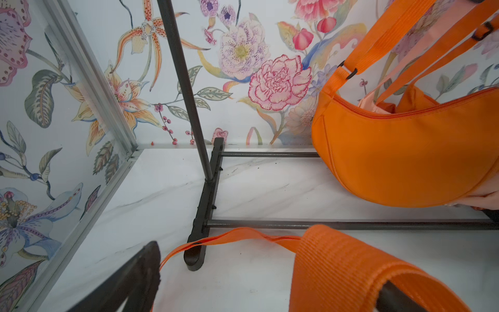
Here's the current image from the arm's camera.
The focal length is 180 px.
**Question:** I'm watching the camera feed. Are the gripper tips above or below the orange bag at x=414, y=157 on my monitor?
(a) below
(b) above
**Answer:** (a) below

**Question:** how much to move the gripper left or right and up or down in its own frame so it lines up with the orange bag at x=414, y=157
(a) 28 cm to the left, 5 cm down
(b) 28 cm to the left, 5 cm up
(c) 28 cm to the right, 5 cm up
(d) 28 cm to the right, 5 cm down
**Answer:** (d) 28 cm to the right, 5 cm down

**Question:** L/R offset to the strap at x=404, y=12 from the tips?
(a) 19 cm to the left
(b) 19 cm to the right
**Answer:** (b) 19 cm to the right

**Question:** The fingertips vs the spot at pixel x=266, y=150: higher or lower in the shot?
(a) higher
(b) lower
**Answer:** (b) lower

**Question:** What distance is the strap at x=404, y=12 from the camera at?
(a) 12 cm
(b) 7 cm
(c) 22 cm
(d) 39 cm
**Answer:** (c) 22 cm

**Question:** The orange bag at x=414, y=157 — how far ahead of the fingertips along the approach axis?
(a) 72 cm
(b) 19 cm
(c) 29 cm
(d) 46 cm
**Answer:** (b) 19 cm

